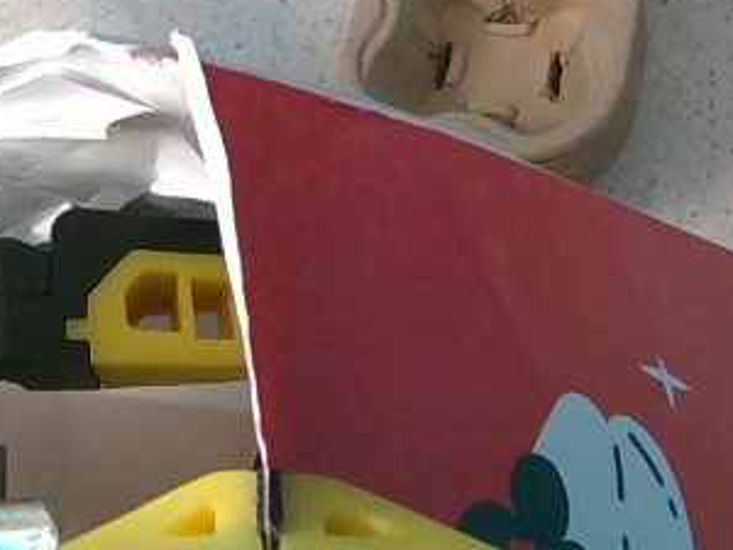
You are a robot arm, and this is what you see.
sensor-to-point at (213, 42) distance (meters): 0.493
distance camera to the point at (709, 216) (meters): 0.397
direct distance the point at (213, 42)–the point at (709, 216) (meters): 0.257
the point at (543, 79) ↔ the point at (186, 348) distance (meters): 0.265
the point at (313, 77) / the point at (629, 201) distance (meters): 0.162
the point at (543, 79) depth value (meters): 0.386
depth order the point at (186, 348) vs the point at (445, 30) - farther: point at (445, 30)
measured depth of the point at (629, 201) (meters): 0.408
